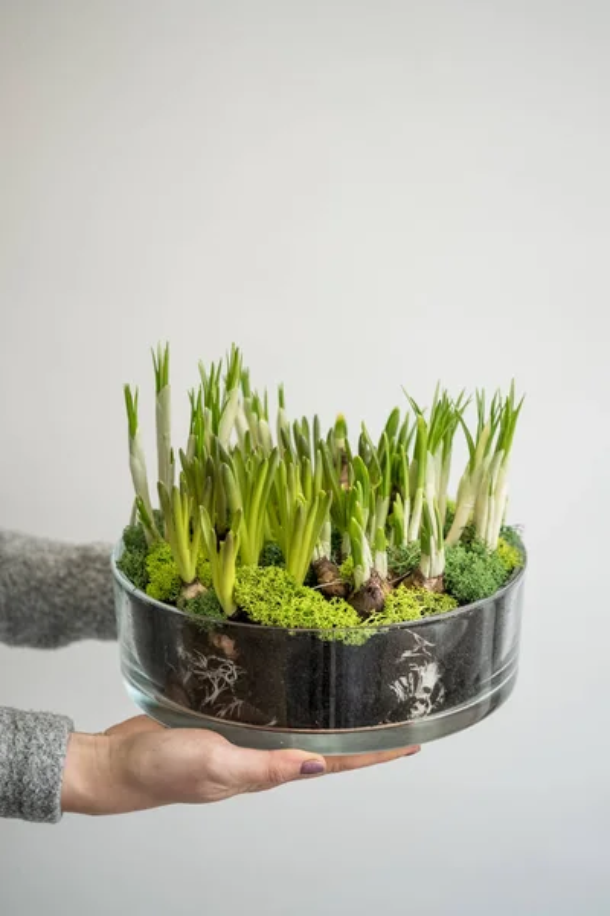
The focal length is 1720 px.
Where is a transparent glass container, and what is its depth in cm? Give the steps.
Position in the image: (321, 674)
Edge pixels: (122, 670), (516, 677)
Size in pixels = √((516 - 122)² + (677 - 670)²) = 394 px
True size ≈ 21.6 cm
Distance from the camera = focal length × true size / size in pixels = 1720 × 21.6 / 394 = 94.3 cm
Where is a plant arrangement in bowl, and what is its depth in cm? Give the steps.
Position in the image: (321, 570)
Edge pixels: (116, 548), (522, 588)
Size in pixels = √((522 - 116)² + (588 - 548)²) = 408 px
True size ≈ 22.9 cm
Distance from the camera = focal length × true size / size in pixels = 1720 × 22.9 / 408 = 96.5 cm
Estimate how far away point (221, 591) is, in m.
0.943
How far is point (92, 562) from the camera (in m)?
1.338
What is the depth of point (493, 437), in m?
1.018
